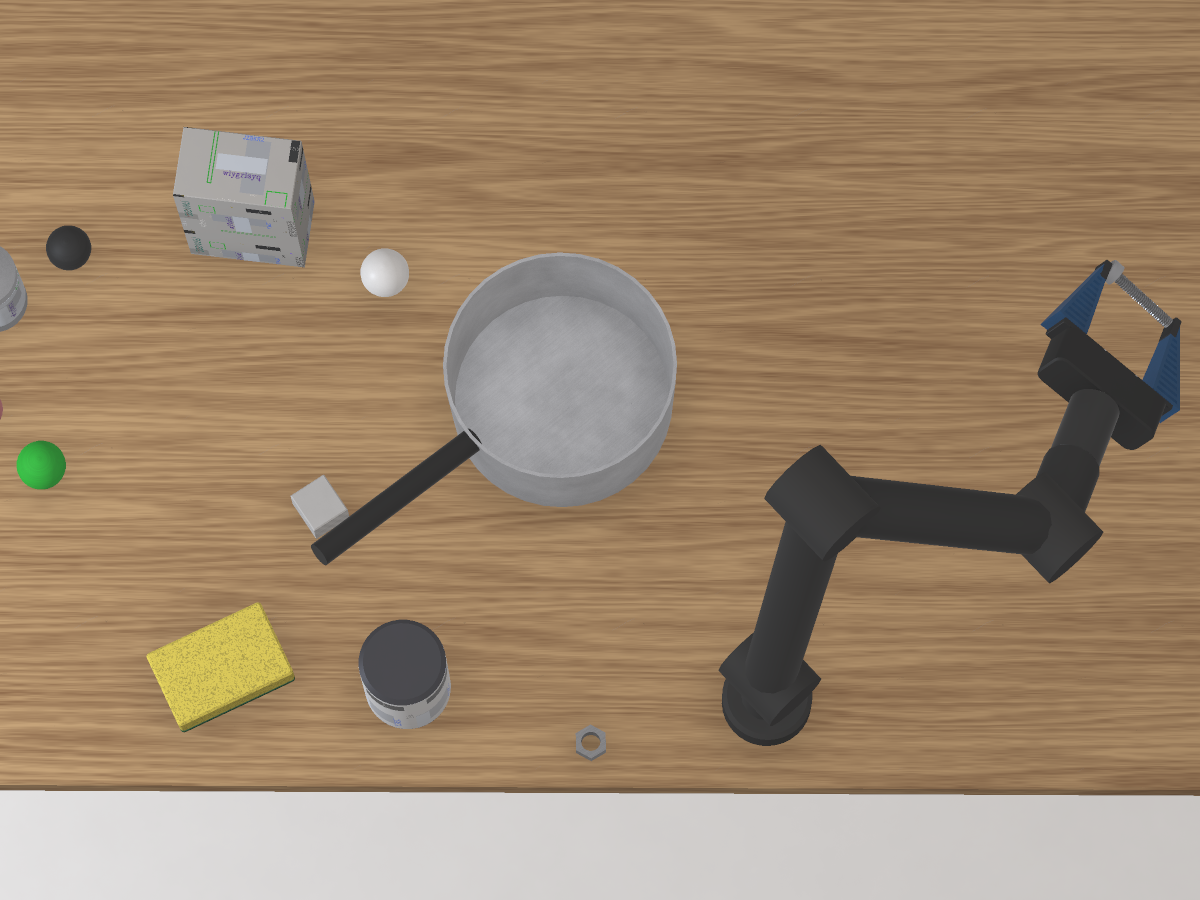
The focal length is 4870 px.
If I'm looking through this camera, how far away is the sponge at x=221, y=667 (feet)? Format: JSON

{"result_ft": 13.7}

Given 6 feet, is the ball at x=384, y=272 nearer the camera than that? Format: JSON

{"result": false}

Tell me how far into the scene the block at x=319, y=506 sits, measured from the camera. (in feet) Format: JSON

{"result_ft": 13.8}

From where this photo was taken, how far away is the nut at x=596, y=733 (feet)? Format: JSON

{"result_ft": 13.7}

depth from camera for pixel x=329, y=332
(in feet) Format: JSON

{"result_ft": 14.1}

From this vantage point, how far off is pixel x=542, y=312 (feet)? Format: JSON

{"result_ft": 14.1}

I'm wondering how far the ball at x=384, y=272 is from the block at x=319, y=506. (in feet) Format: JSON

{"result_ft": 0.7}

